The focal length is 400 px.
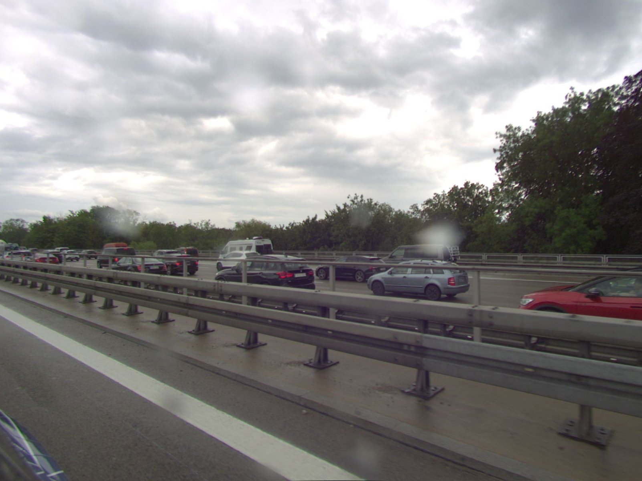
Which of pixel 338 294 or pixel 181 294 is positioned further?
pixel 338 294

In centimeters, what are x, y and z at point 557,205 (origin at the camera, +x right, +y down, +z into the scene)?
(2124, -308, 3489)

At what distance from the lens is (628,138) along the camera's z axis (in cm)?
2879

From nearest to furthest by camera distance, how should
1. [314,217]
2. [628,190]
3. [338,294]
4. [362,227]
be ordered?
[338,294]
[628,190]
[362,227]
[314,217]

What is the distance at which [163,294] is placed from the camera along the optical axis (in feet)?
46.5

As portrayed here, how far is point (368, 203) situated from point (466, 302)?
3730 centimetres

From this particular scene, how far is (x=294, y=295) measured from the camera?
45.9 feet

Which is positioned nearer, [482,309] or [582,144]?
[482,309]

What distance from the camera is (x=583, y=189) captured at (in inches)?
1403

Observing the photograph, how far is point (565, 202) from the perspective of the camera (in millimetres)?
35373

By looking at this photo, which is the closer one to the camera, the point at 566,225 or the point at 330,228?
the point at 566,225

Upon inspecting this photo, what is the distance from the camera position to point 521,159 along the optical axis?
36698 mm

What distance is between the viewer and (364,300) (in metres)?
14.7

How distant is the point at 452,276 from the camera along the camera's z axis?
13887 mm

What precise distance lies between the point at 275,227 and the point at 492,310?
53680mm

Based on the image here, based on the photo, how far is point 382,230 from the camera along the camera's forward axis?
49.0m

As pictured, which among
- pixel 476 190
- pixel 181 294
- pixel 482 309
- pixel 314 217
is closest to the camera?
pixel 482 309

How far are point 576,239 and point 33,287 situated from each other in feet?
112

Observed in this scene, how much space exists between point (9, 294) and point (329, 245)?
50629 mm

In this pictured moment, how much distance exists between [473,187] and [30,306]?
7552 centimetres

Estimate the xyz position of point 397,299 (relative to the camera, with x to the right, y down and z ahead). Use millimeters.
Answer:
(2870, 2154, 14819)

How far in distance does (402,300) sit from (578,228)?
2353 cm

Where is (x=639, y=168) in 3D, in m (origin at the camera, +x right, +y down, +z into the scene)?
(24.77, -5.48, 29.94)
